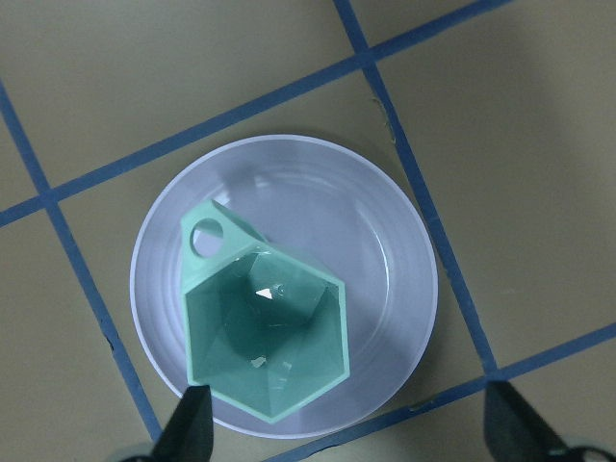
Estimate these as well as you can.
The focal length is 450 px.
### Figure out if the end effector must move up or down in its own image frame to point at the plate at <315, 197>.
Up

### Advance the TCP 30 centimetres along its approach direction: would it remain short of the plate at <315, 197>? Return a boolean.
False

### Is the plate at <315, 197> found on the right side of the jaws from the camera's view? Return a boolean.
False

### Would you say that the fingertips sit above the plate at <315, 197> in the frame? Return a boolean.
False

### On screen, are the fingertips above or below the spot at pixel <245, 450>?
Above

